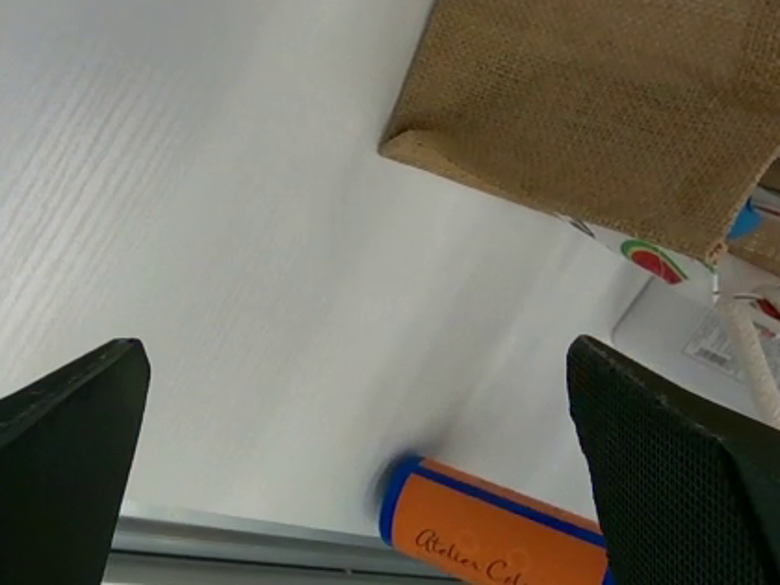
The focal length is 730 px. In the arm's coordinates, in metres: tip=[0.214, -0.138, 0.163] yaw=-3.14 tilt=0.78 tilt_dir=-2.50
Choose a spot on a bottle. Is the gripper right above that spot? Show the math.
Bottle: at (667, 335)
Spot straight below the gripper: (88, 175)
Error right in the picture ~ 0.376 m
Error up in the picture ~ -0.189 m
Picture right, in the arm's axes = (cos(yaw), sin(yaw)) = (cos(-3.14), sin(-3.14)) = (-1.000, -0.002)
Picture up, in the arm's axes = (-sin(yaw), cos(yaw)) = (0.002, -1.000)
Move = error right * picture right + error up * picture up = 0.376 * (-1.000, -0.002) + (-0.189) * (0.002, -1.000) = (-0.376, 0.188) m
Goal = tip + move = (0.214, -0.138) + (-0.376, 0.188) = (-0.162, 0.050) m
Length of the move = sqrt((-0.376)**2 + 0.188**2) = 0.420 m
Lined up (within 0.02 m)? 0.420 >= 0.02, so no
